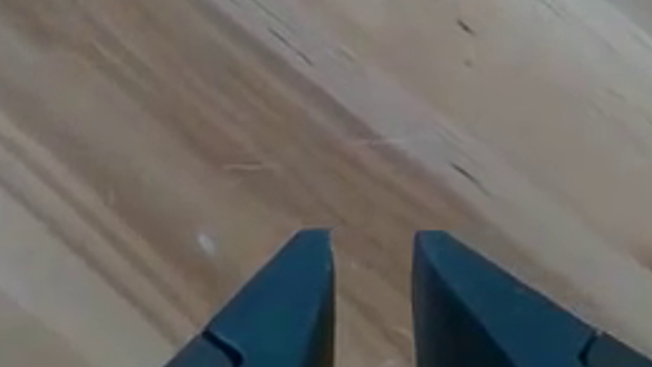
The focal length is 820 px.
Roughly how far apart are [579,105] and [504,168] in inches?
0.92

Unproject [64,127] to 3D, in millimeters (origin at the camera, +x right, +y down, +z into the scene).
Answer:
(-56, -12, 175)

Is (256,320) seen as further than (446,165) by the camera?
No

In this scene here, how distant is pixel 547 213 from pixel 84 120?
105 millimetres

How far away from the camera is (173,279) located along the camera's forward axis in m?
0.178

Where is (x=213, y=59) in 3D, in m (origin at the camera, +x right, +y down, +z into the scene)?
(-0.025, -0.027, 0.179)

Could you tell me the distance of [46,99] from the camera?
0.174m

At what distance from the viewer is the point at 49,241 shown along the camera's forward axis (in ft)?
0.571

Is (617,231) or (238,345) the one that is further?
(617,231)

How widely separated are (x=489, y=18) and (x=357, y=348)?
80mm

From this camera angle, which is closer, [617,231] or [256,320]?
[256,320]

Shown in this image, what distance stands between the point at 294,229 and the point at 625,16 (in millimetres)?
92

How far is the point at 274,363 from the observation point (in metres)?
0.070

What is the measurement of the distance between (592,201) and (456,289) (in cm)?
11.3

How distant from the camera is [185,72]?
17.8 cm

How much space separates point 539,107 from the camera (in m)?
0.188

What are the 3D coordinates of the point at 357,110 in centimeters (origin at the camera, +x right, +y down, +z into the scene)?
(0.7, -1.7, 18.3)

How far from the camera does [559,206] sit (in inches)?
7.43

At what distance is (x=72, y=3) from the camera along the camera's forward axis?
0.175 meters

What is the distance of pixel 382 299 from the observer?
0.183 meters

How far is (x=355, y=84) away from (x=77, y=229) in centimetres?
6.8
